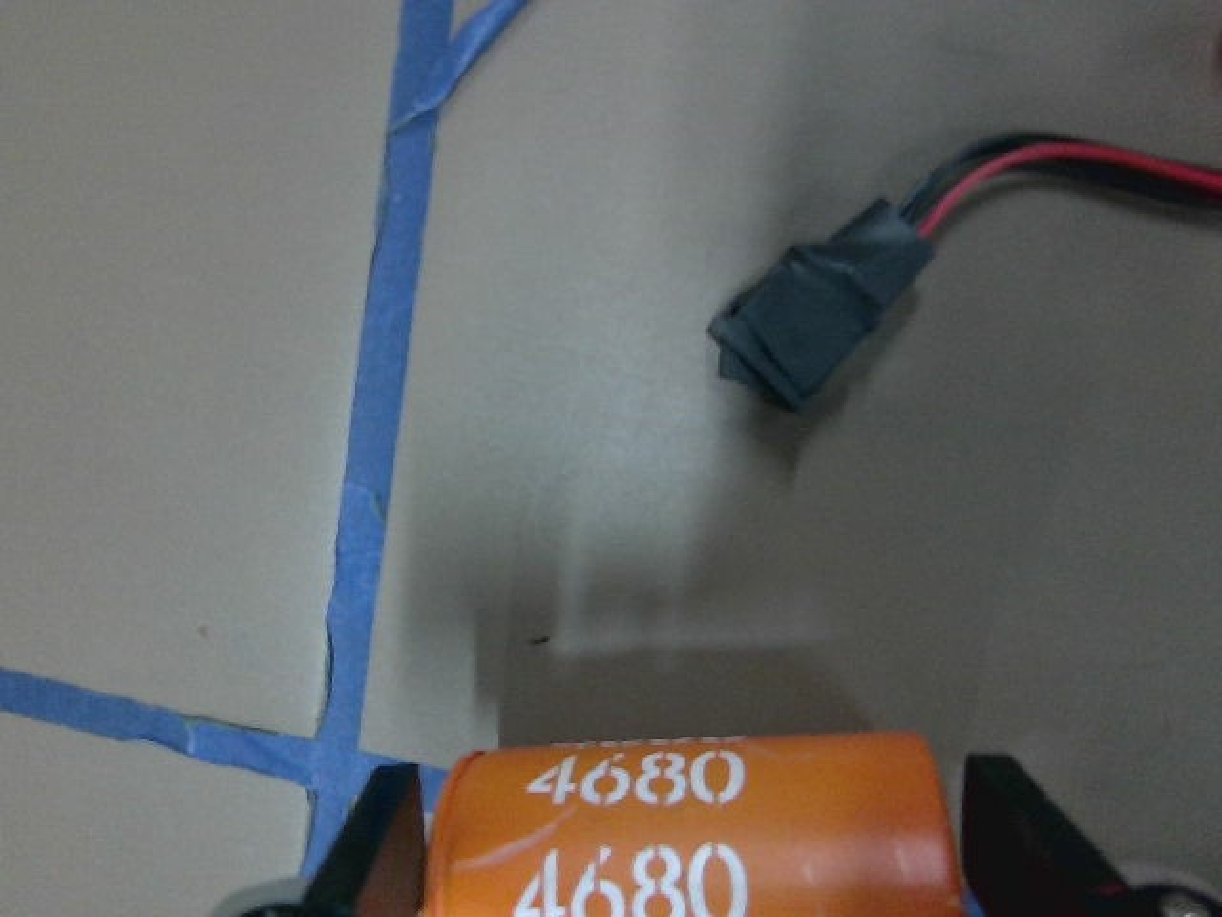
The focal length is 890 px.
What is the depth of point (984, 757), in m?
0.140
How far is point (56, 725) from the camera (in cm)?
19.2
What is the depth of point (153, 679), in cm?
18.7
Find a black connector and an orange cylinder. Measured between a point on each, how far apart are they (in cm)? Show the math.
Black connector: pixel (787, 333), depth: about 14.7 cm
Orange cylinder: pixel (829, 826), depth: about 12.9 cm
Gap across the image: about 7.5 cm
Depth gap = 14.7 - 12.9 = 1.8 cm
Distance = sqrt(gap across the image^2 + depth gap^2) = sqrt(7.5^2 + 1.8^2) = 7.7 cm
